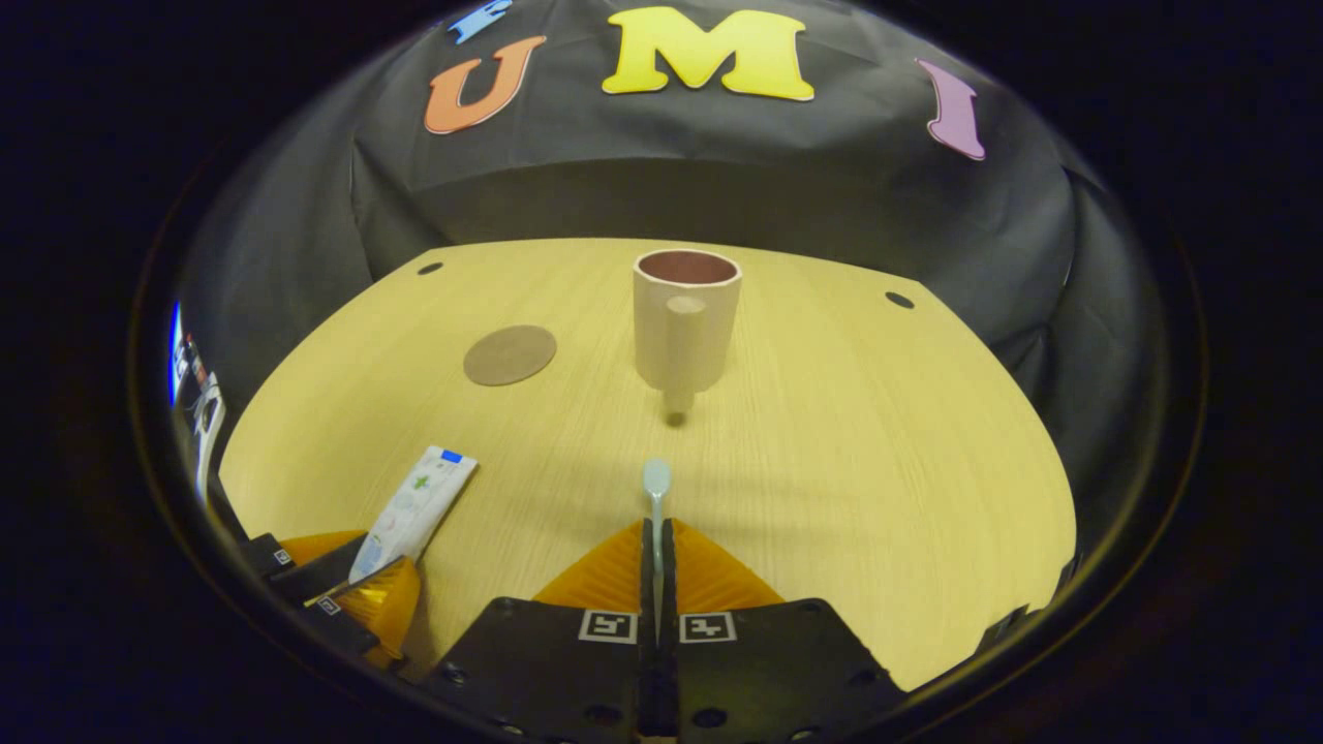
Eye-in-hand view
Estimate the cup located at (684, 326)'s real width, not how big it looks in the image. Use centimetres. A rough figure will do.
7 cm.
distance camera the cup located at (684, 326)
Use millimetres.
182 mm.
